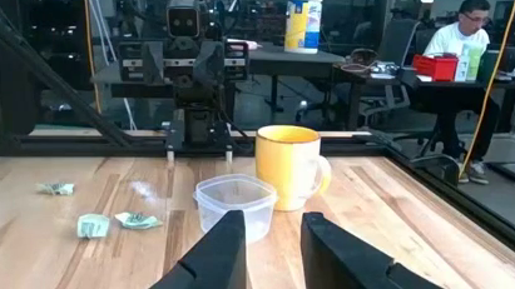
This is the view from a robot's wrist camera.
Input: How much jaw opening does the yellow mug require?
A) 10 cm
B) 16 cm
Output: A
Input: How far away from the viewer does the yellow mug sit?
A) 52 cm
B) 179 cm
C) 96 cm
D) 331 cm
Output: A
